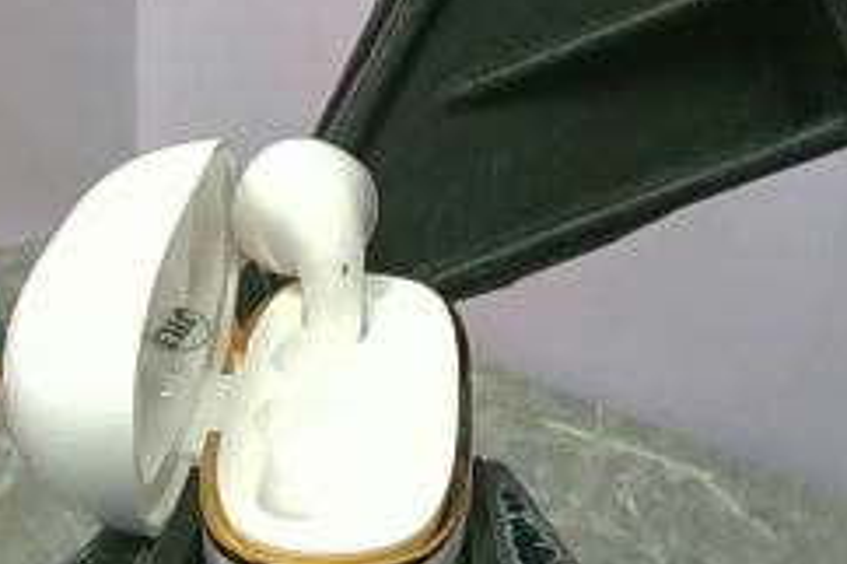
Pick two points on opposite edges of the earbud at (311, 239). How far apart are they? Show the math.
True span ≈ 1.4 cm
Opposite edges: (237, 232), (366, 245)
Apparent span = √((366 − 237)² + (245 − 232)²) = 130 px
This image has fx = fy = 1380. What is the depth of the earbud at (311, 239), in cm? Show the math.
Depth = focal length × true span / apparent span = 1380 × 1.4 / 130 = 14.9 cm
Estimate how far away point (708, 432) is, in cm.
82.7
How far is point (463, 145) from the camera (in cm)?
17.5
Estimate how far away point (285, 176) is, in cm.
14.1
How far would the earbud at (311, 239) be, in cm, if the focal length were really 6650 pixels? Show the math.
Depth = focal length × true span / apparent span = 6650 × 1.4 / 130 = 71.6 cm
